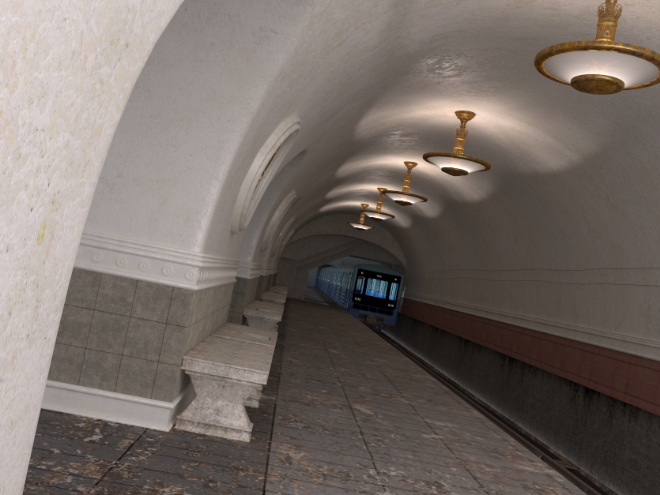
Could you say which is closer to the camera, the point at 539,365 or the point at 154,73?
the point at 154,73

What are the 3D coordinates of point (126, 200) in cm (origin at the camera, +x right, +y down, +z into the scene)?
(-141, -32, 481)

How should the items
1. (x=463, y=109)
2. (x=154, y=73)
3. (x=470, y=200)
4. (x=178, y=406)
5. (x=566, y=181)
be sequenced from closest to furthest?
(x=154, y=73)
(x=178, y=406)
(x=463, y=109)
(x=566, y=181)
(x=470, y=200)

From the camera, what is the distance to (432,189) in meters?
17.5

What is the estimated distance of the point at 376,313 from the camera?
98.8 ft

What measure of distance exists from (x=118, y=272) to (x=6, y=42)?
361cm

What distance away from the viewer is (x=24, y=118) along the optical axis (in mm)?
1485

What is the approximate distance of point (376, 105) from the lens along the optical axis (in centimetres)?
928

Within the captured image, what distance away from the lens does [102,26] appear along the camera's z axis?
1733mm

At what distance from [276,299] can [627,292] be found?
8689 mm

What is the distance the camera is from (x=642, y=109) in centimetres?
773

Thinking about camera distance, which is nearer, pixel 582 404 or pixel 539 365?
pixel 582 404

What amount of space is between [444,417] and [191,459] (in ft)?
12.9

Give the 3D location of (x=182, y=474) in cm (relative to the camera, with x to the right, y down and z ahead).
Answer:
(-82, 127, 393)

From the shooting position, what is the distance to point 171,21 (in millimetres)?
4286

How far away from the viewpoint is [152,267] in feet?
15.8

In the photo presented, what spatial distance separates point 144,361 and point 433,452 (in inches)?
97.2

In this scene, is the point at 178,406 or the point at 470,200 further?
the point at 470,200

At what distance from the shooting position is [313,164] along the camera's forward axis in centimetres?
1151

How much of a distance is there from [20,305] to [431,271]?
23250mm

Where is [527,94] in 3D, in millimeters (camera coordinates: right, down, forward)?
(2509, -1948, 8903)

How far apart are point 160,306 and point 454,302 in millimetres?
16884

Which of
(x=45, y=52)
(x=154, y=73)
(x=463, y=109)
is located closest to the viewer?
(x=45, y=52)
